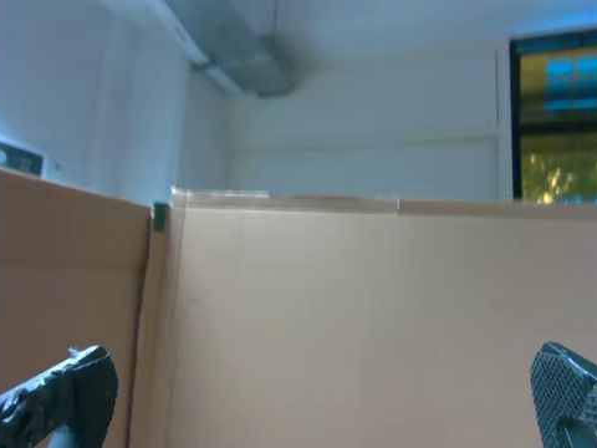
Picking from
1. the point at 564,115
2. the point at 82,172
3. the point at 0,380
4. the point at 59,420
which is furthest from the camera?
the point at 82,172

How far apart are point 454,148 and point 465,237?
4.575ft

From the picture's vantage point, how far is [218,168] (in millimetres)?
2574

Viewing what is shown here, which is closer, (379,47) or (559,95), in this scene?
(559,95)

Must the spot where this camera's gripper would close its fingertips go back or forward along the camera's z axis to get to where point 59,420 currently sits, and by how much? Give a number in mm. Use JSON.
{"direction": "back", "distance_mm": 17}

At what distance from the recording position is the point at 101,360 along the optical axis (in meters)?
0.091

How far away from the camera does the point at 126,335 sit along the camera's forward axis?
81.2 centimetres

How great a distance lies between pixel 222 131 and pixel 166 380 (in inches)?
77.30

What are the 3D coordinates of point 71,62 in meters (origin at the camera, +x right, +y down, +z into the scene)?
(-1.330, -0.948, 2.453)

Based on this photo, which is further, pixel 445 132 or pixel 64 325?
pixel 445 132

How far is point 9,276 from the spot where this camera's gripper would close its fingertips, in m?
0.672

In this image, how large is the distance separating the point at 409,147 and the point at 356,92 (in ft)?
1.407

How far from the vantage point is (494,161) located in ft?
6.149

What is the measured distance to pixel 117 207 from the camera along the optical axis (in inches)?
30.57

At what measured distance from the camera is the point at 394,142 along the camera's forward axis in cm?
206.4

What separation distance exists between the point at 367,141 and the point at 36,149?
182.0cm

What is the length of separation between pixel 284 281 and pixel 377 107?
1.557 metres

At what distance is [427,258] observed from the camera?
0.719 m

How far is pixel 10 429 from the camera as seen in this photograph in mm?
67

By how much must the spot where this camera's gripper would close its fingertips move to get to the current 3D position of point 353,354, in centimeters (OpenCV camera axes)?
(10.0, 21.1, 66.0)

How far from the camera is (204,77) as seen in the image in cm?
245.9

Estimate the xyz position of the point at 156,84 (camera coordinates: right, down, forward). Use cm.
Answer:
(-84.7, -83.7, 247.1)

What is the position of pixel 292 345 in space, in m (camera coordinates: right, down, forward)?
(-0.010, 0.239, 0.796)

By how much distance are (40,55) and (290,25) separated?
1.405 metres

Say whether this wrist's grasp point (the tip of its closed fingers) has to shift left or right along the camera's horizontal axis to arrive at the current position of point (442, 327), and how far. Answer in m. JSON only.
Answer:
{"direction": "right", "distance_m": 0.251}

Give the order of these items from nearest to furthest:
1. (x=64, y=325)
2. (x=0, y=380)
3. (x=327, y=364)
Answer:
(x=0, y=380) < (x=64, y=325) < (x=327, y=364)

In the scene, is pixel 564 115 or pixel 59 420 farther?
pixel 564 115
